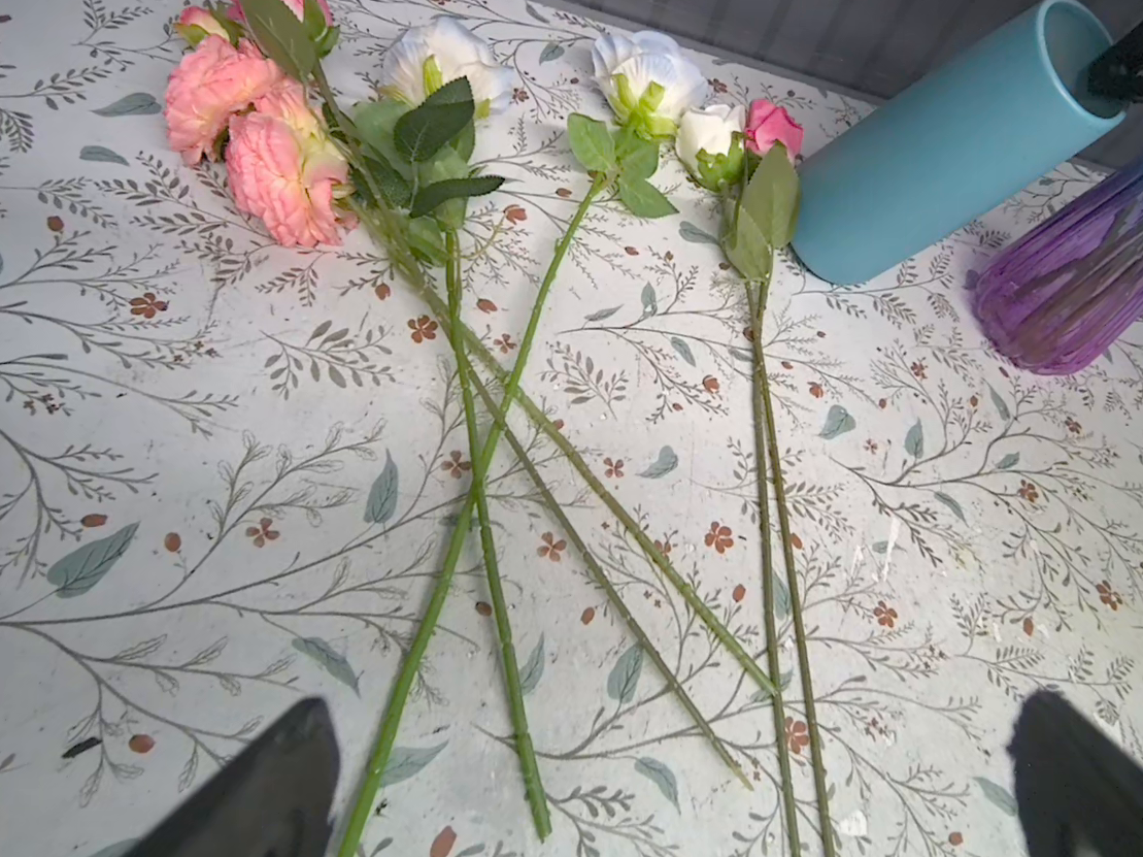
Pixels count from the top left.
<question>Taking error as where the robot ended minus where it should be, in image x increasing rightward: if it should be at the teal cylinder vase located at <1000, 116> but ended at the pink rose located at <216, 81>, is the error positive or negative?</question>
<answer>Negative.</answer>
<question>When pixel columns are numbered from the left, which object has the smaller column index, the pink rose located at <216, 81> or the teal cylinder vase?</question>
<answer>The pink rose.</answer>
